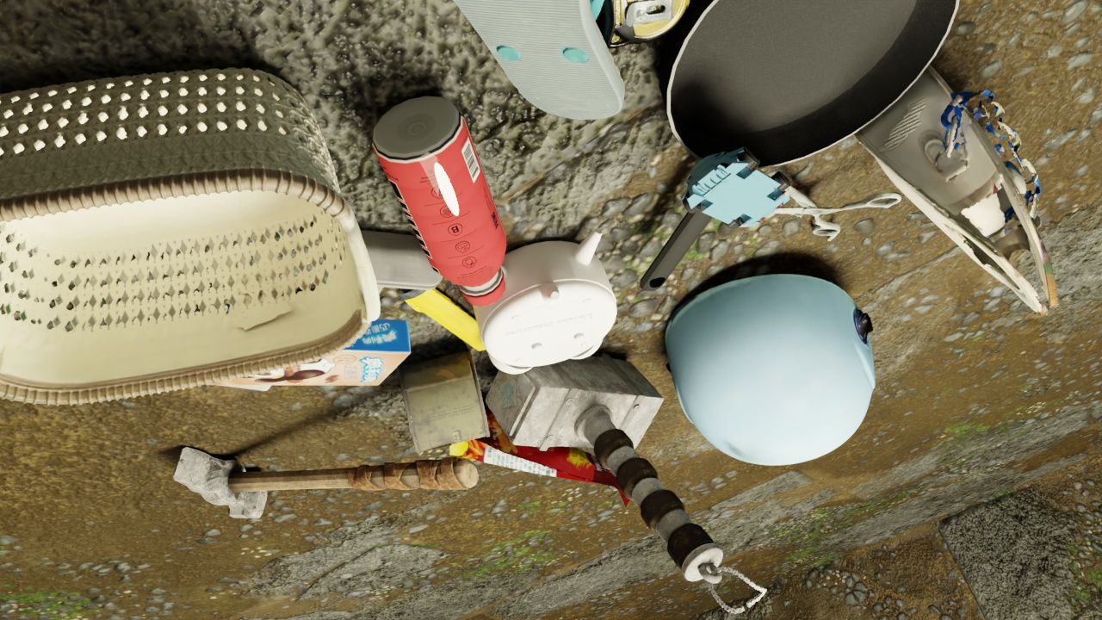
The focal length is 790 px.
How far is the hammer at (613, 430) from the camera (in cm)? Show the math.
Edges: (495, 377), (765, 591)
Actual size across the view ~ 33.2 cm
Apparent size = sqrt((765 - 495)**2 + (591 - 377)**2) = 345 px
Distance from the camera = focal length * actual size / apparent size = 790 * 33.2 / 345 = 76.0 cm
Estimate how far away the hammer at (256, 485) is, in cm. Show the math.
Edges: (173, 474), (475, 485)
Actual size across the view ~ 31.0 cm
Apparent size = sqrt((475 - 173)**2 + (485 - 474)**2) = 302 px
Distance from the camera = focal length * actual size / apparent size = 790 * 31.0 / 302 = 81.1 cm
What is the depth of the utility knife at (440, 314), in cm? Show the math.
Edges: (401, 295), (485, 349)
Actual size across the view ~ 9.3 cm
Apparent size = sqrt((485 - 401)**2 + (349 - 295)**2) = 100 px
Distance from the camera = focal length * actual size / apparent size = 790 * 9.3 / 100 = 73.5 cm
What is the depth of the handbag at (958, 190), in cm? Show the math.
Edges: (891, 106), (1058, 301)
Actual size across the view ~ 20.2 cm
Apparent size = sqrt((1058 - 891)**2 + (301 - 106)**2) = 257 px
Distance from the camera = focal length * actual size / apparent size = 790 * 20.2 / 257 = 62.1 cm
